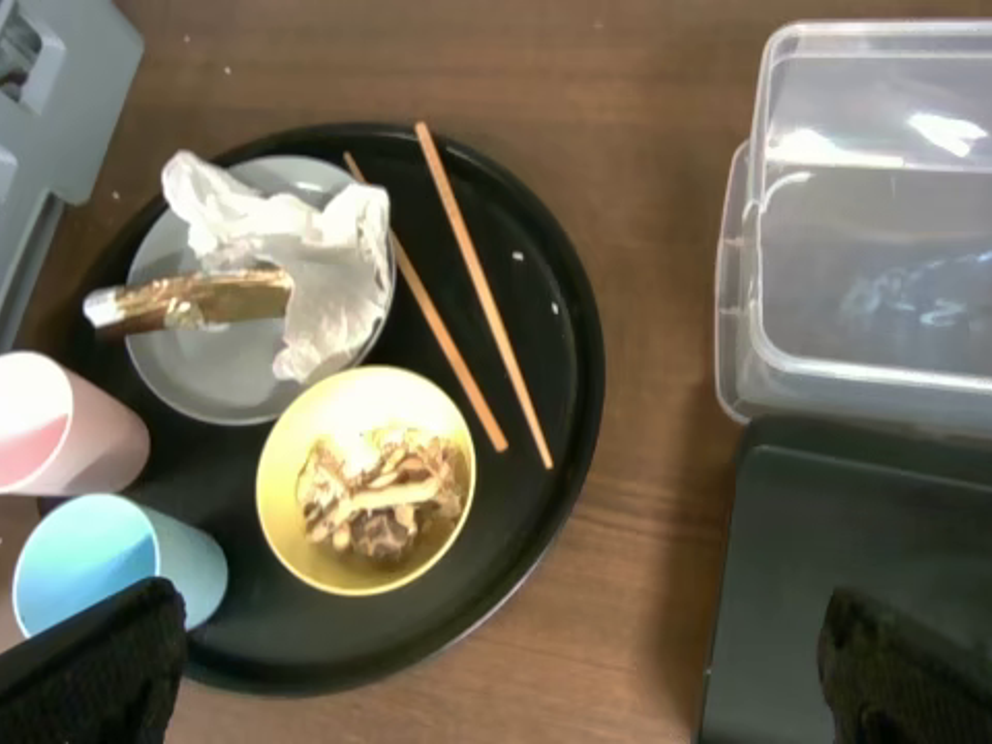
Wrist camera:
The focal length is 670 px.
Query: how far away is the pink cup from the gripper's fingertips in x, y and z? use cm and camera axes x right, y down, z forward, measuring from the fingertips.
Result: (-22.6, 1.0, 26.2)
